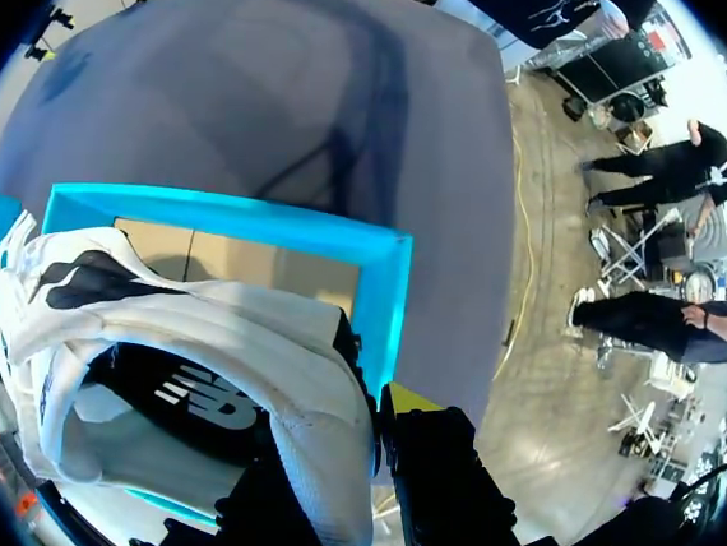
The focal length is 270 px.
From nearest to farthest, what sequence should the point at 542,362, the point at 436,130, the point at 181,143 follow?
the point at 181,143, the point at 436,130, the point at 542,362

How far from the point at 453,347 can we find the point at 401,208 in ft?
0.667

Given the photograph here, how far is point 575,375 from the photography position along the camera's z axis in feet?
4.748

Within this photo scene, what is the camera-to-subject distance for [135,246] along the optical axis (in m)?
0.258

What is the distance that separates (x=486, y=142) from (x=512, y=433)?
169.0 centimetres

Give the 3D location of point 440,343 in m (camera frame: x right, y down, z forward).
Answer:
(0.105, 0.096, 0.348)

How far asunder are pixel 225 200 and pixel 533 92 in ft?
7.938

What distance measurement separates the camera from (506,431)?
127.9 centimetres

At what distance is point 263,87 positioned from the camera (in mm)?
310

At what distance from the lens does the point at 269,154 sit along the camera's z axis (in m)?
0.310

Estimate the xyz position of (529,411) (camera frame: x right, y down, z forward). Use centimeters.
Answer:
(107.2, 88.5, 132.7)

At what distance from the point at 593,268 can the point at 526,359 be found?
3.318 feet

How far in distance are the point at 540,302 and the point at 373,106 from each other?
1507 millimetres

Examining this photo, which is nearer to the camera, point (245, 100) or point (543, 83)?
point (245, 100)

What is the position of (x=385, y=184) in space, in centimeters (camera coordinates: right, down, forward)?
(2.9, -11.7, 34.1)

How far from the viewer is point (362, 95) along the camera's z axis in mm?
342

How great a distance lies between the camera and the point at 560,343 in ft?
4.589

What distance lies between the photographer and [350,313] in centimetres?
31.7

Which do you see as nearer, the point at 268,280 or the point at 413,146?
the point at 268,280

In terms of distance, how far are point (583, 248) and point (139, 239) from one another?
228.0 cm

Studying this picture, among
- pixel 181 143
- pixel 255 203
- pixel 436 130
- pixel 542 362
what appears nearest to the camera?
pixel 255 203

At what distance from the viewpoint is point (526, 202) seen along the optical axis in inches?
53.55

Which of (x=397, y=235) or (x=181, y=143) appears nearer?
(x=397, y=235)
